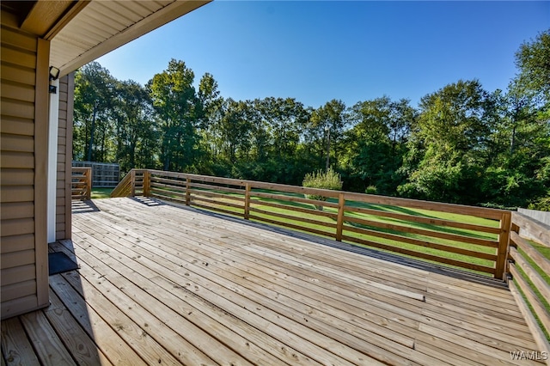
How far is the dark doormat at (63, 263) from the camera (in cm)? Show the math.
Edge pixels: (48, 266), (78, 267)
Real span ≈ 30.1 cm
Span in pixels = √((78 − 48)² + (267 − 266)²) = 30 px
Focal length ≈ 230 px
Depth = focal length × real span / span in pixels = 230 × 30.1 / 30 = 230.8 cm
